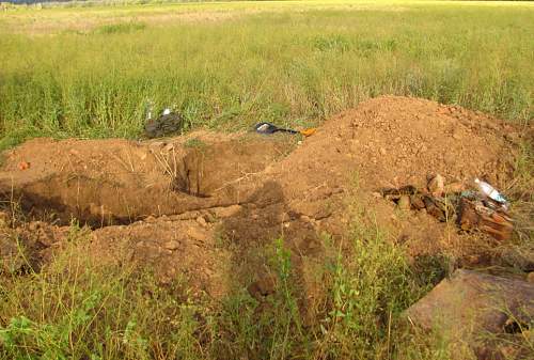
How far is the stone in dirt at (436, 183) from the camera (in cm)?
441.0
